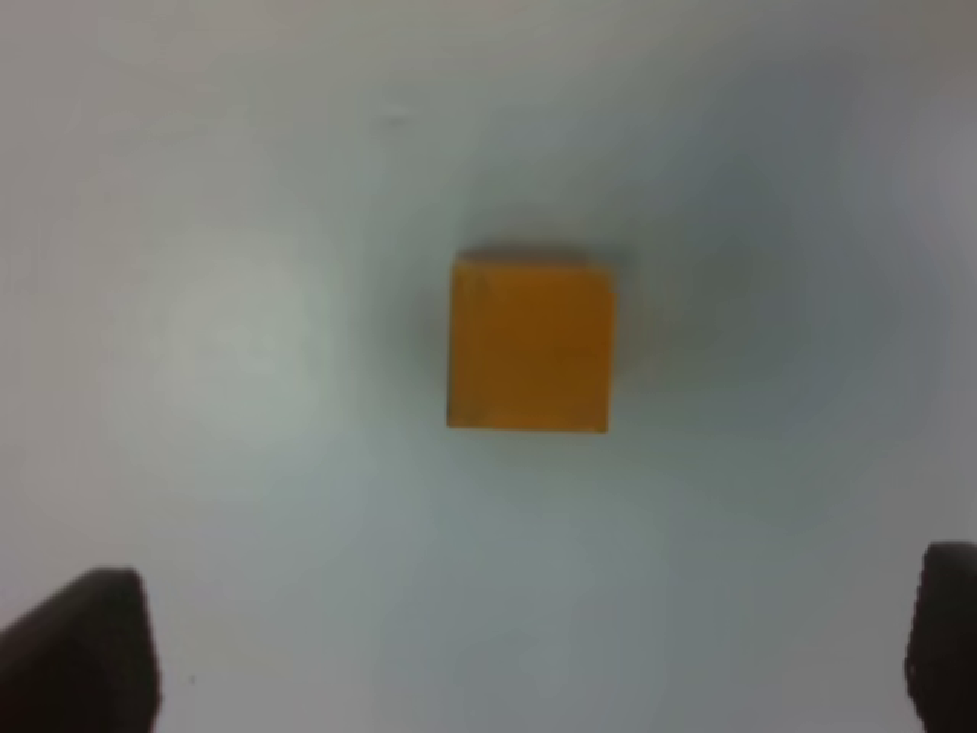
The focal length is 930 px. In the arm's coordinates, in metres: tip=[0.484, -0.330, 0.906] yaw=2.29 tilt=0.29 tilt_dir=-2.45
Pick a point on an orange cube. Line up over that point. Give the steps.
Orange cube: pixel (532, 345)
Where the gripper would land: (483, 443)
Gap right in the picture ≈ 0.012 m
Gap up in the picture ≈ 0.024 m
Picture right, in the arm's axes = (cos(yaw), sin(yaw)) = (cos(2.29), sin(2.29)) = (-0.659, 0.752)
Picture up, in the arm's axes = (-sin(yaw), cos(yaw)) = (-0.752, -0.659)
Move = gap right × picture right + gap up × picture up = 0.012 × (-0.659, 0.752) + 0.024 × (-0.752, -0.659) = (-0.026, -0.007) m
Goal = tip + move = (0.484, -0.330) + (-0.026, -0.007) = (0.458, -0.337) m
Distance to move = √((-0.026)² + (-0.007)²) = 0.027 m
Lined up before moving (within 0.02 m)? 0.027 ≥ 0.02, so no
